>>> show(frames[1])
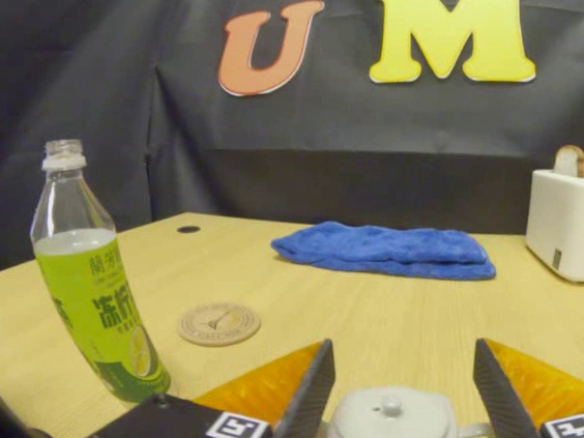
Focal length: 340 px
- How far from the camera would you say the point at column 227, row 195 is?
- 90.5cm
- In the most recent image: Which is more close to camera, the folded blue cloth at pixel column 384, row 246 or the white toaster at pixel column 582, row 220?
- the white toaster
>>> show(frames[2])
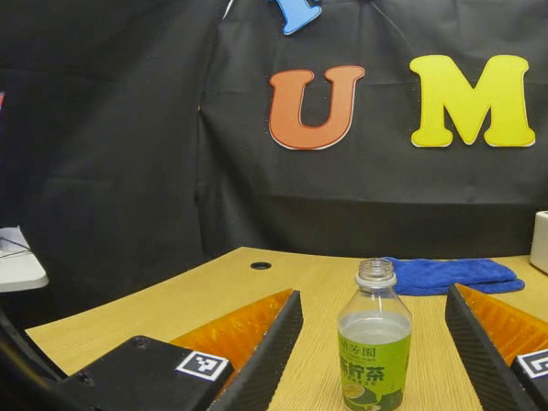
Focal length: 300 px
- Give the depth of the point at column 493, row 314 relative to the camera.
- 9.7cm
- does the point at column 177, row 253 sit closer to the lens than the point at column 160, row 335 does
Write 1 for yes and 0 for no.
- 0
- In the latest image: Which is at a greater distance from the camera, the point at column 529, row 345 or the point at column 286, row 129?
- the point at column 286, row 129
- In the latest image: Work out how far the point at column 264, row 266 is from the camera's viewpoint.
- 69.2cm
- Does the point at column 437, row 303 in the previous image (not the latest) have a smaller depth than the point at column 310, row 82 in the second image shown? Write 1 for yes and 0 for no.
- 1
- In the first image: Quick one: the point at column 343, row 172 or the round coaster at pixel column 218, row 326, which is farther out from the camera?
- the point at column 343, row 172
